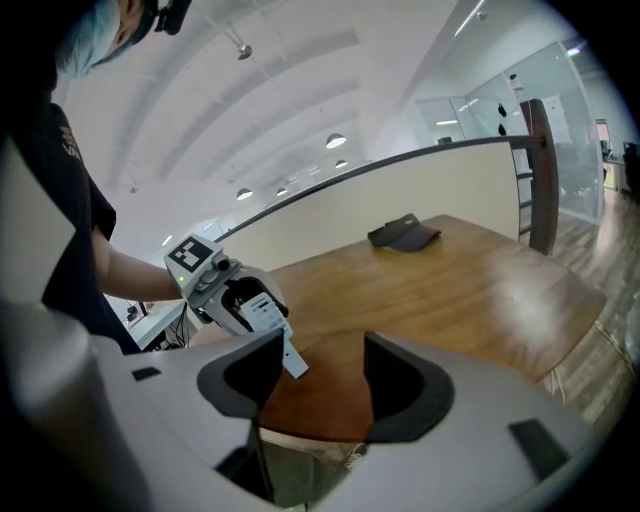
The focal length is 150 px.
Depth reading at the fan seen at (261, 314)?
A: 8.0 cm
B: 17.1 cm
Answer: B: 17.1 cm
Estimate depth: the point at (323, 317).
A: 40.7 cm
B: 29.0 cm
C: 14.8 cm
D: 20.7 cm
Answer: B: 29.0 cm
From the camera, how far is the point at (416, 160)?
A: 94.1 cm
B: 188.0 cm
C: 47.1 cm
Answer: C: 47.1 cm
